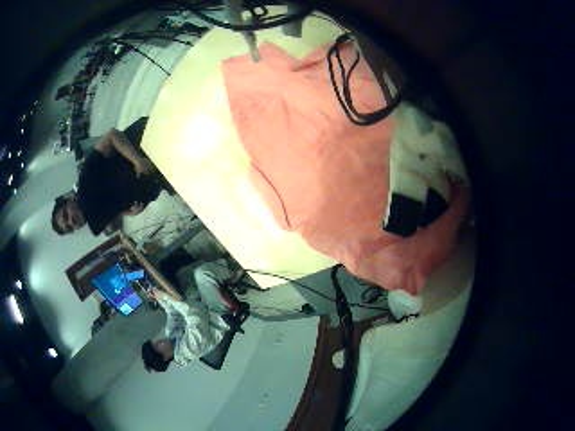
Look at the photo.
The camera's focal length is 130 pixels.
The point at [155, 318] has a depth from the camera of 68 inches.
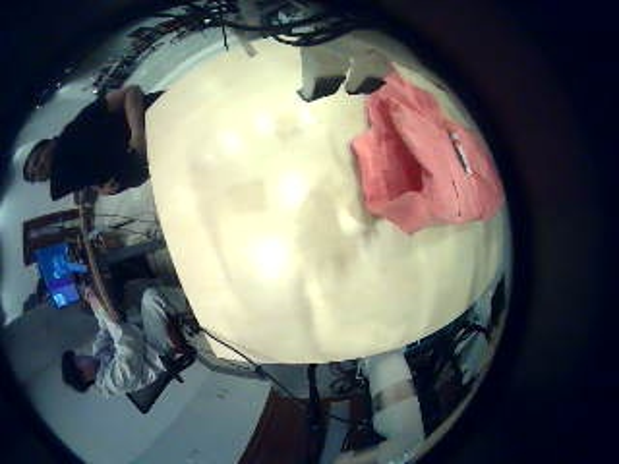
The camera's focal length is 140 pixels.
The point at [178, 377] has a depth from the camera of 29 inches.
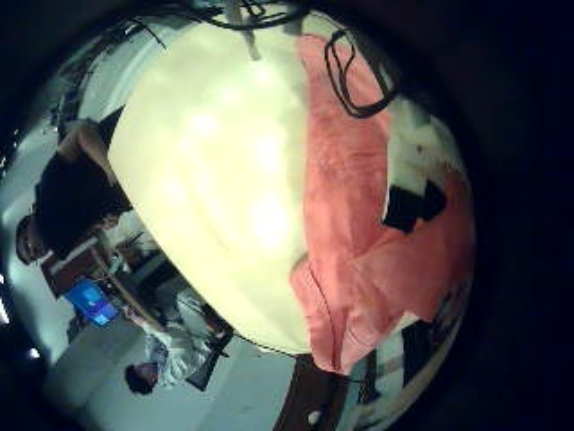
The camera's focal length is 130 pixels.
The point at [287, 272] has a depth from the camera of 7 inches.
